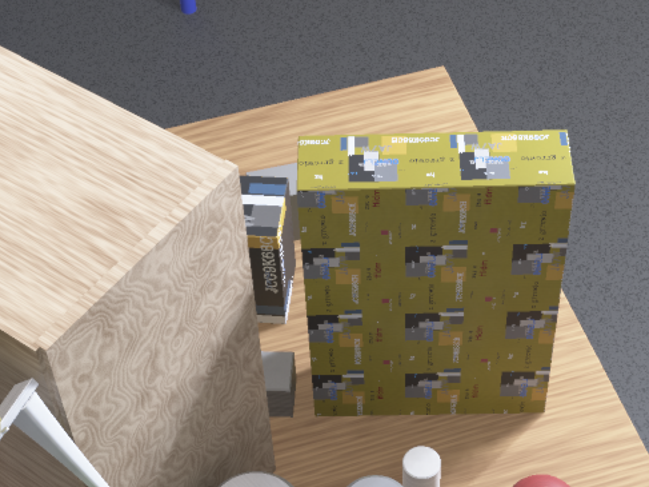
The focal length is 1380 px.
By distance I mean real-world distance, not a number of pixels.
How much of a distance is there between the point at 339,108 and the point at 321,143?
1.457 ft

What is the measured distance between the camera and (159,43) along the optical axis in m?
2.464

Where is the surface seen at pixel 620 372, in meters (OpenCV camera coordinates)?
(0.418, 0.183, 1.953)

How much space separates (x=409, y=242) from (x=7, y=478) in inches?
13.32

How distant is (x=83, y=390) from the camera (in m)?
0.853

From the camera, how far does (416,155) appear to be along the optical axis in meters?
1.003

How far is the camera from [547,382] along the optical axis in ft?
3.797

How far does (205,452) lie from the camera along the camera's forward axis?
1.038m

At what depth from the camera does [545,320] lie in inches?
43.11

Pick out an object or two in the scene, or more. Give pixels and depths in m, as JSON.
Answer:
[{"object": "box", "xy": [433, 268], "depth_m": 1.048}, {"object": "cylinder", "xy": [423, 482], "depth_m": 1.081}]

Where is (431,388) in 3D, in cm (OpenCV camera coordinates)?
(9.0, 12.2, 116.6)

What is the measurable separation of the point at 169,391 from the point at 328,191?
7.07 inches

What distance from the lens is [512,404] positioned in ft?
3.880

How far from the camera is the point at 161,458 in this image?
0.982 metres
